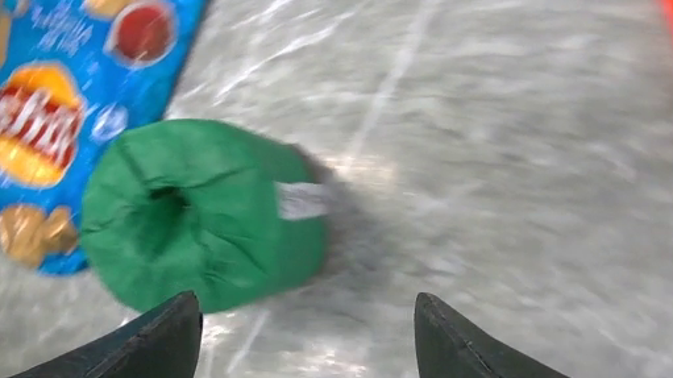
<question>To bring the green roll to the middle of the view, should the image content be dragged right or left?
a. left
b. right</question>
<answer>b</answer>
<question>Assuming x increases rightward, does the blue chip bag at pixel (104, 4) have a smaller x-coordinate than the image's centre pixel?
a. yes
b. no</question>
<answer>a</answer>
